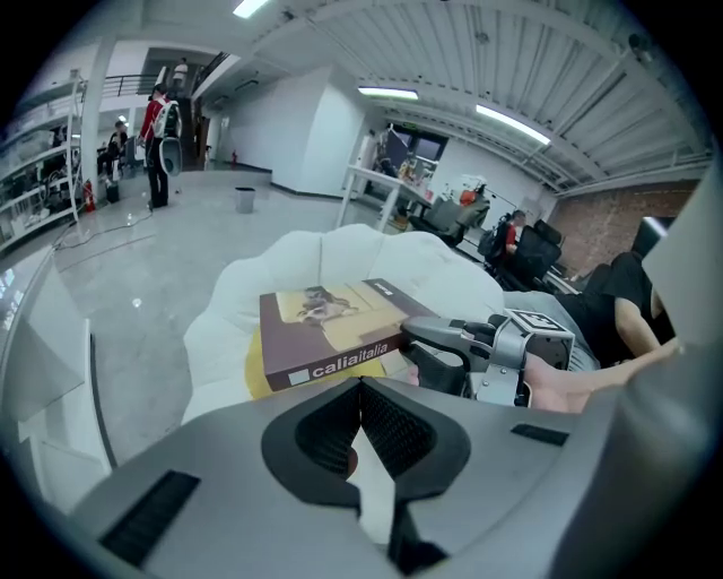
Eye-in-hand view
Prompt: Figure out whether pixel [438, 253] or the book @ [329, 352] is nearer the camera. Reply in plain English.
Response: That would be the book @ [329, 352].

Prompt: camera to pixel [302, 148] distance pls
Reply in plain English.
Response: Close to 2.763 m.

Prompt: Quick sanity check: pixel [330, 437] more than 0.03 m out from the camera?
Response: Yes

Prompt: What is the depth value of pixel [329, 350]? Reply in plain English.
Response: Estimated at 0.164 m.

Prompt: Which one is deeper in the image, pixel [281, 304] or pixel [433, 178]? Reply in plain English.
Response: Farther: pixel [433, 178]

